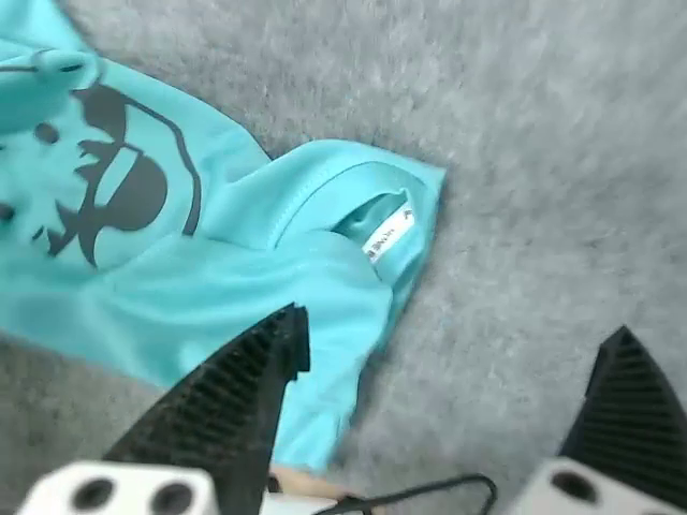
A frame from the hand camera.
extra depth of pixel [94, 402] over pixel [202, 42] (cm) = 3.7
d(the teal shirt located at [216, 268], pixel [132, 336]) (cm) = 5.4
the teal shirt located at [216, 268] observed depth (cm) = 24.0
pixel [133, 414] ↔ pixel [470, 246] distance (cm) = 19.8
